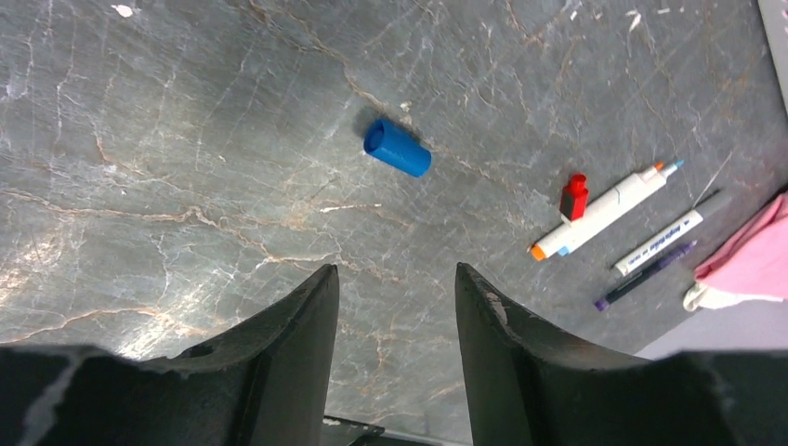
If the image were rotated by 180 degrees, would the dark purple pen seen at [646, 275] lie to the left or right of the blue cap seen at [398, 150]?
left
Wiping the photo from its right edge toward its left edge, which gets reached sooner, the red cap seen at [574, 197] or the blue cap seen at [398, 150]?
the red cap
